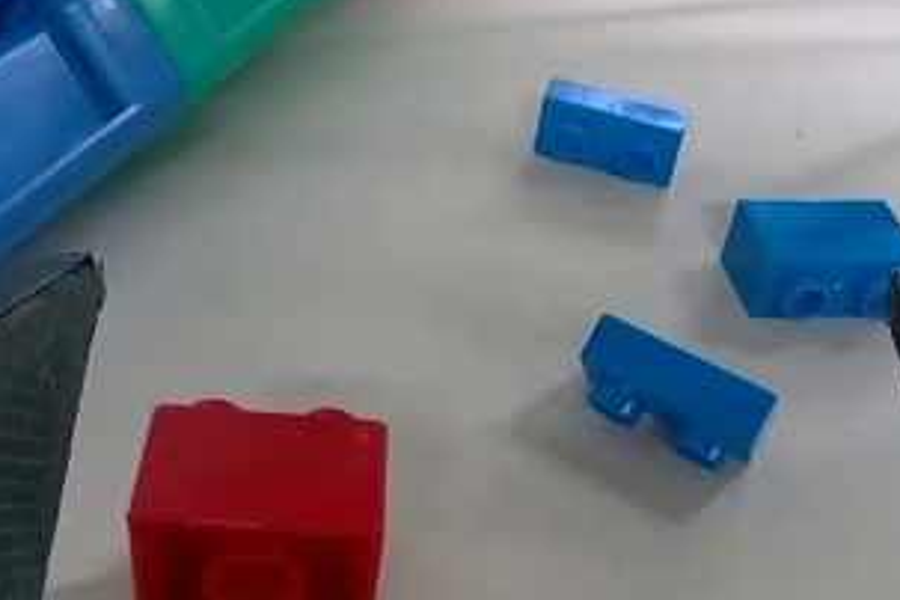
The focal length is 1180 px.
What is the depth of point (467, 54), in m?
0.29
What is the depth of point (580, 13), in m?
0.32
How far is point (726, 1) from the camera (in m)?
0.33
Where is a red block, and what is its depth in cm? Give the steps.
Location: (256, 539)
Edge pixels: (127, 524), (382, 545)
Size in pixels = sqrt((382 - 127)**2 + (545 - 524)**2) = 256 px
Real size ~ 3.1 cm
Depth = focal length * real size / size in pixels = 1180 * 3.1 / 256 = 14.3 cm
